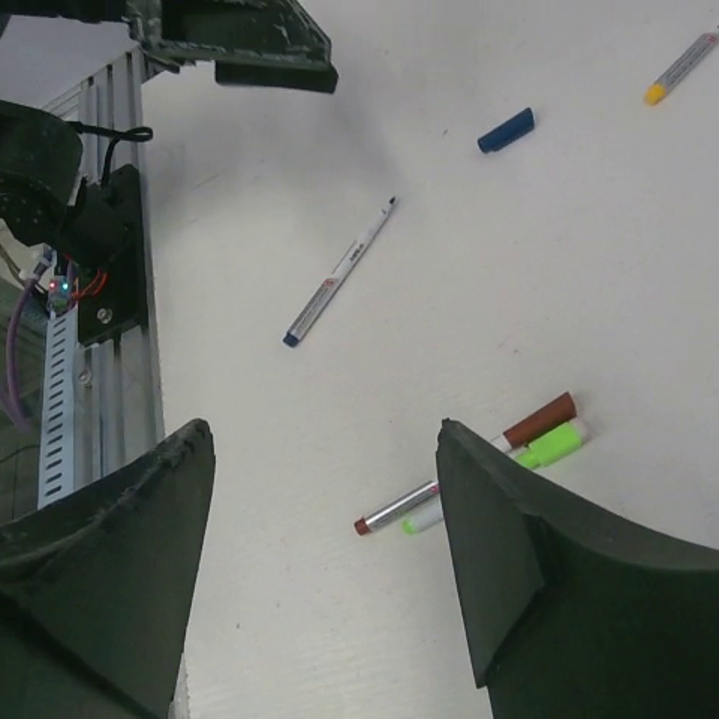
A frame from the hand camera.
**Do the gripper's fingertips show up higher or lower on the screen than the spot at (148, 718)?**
higher

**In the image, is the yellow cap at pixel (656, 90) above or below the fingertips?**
above

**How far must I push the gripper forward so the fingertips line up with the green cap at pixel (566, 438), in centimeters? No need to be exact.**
8 centimeters

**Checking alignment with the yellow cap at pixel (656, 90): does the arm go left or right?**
right

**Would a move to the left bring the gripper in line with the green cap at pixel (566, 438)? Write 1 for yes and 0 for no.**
0

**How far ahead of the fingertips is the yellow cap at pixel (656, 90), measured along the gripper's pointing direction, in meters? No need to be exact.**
0.29 meters

